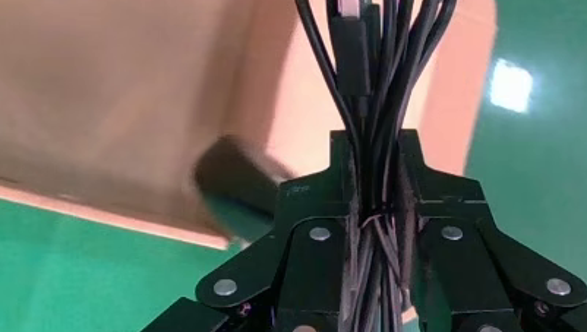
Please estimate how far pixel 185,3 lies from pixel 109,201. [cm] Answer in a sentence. The actual distance between pixel 185,3 and pixel 109,201 is close to 13.6 cm.
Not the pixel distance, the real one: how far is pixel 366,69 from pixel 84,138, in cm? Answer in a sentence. Measured in 3D, the distance from pixel 366,69 to pixel 84,138 is 28.9 cm.
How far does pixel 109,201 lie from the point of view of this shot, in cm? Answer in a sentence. The distance between the lens and pixel 109,201 is 40.1 cm.
